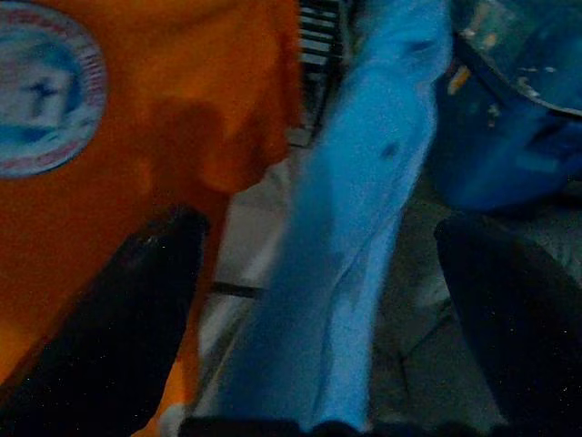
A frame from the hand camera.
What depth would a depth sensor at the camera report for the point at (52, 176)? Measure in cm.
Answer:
17.3
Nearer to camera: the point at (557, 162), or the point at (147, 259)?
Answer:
point at (147, 259)
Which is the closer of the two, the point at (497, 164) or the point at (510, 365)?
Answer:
point at (510, 365)
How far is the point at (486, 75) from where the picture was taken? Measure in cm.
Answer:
48.1
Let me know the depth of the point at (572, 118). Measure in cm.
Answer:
40.8
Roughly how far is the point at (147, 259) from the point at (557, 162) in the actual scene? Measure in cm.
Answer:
52.4
